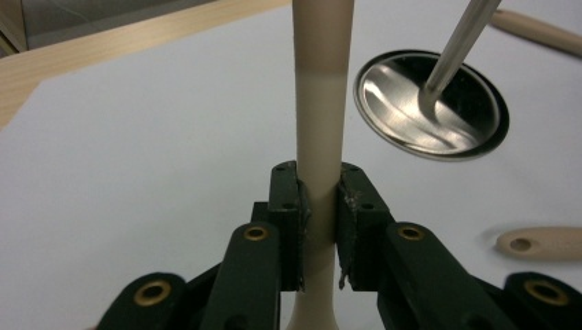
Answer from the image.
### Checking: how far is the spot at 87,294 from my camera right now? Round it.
0.18 meters

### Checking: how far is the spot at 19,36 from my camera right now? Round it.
1.36 meters

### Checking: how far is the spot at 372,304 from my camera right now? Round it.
0.19 meters

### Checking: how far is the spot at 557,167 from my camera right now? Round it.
0.25 meters

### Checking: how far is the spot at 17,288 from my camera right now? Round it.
0.18 meters

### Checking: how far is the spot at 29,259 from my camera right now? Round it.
0.19 meters

